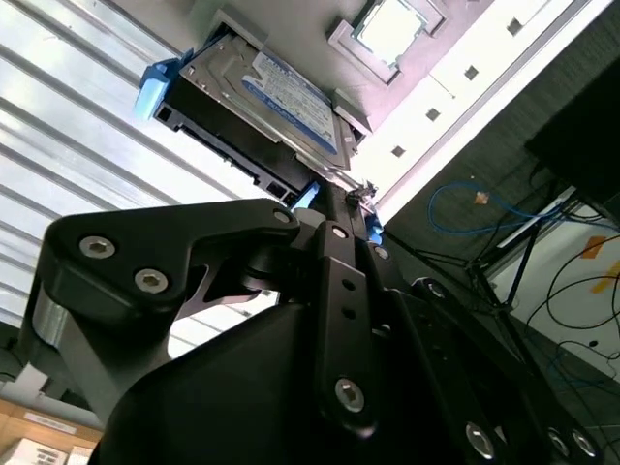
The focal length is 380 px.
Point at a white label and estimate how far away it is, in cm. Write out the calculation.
Position in the image: (281, 87)
Endpoints: (253, 65), (334, 129)
Size in pixels = sqrt((334 - 253)**2 + (129 - 65)**2) = 103 px
True size ~ 5.7 cm
Depth = focal length * true size / size in pixels = 380 * 5.7 / 103 = 21.0 cm
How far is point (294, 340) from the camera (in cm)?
7.8
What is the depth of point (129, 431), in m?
0.05
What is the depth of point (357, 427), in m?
0.06
